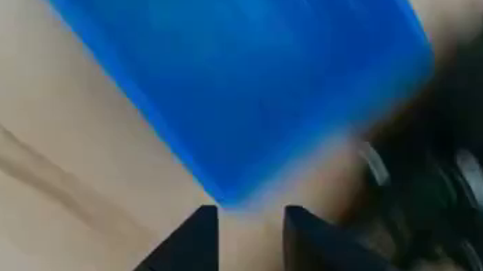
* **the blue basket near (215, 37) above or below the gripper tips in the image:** above
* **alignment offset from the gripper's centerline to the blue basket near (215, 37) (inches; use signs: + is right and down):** [-0.4, -1.1]
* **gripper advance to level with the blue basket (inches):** 5.8
